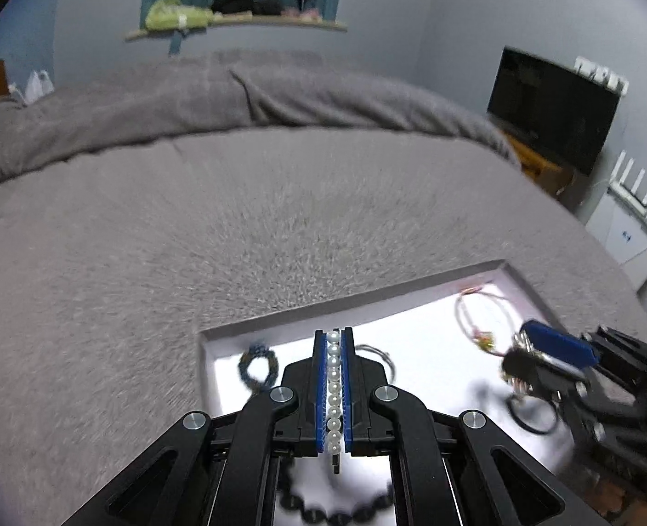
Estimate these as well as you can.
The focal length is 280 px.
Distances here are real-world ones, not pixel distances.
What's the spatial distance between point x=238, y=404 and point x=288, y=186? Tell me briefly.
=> Somewhere around 11.2 in.
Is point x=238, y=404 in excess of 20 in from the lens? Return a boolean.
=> False
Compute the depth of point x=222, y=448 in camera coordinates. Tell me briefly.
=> The depth is 2.5 in.
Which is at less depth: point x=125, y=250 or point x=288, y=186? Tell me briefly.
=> That's point x=125, y=250.
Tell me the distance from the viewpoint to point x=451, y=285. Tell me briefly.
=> The depth is 9.6 in.
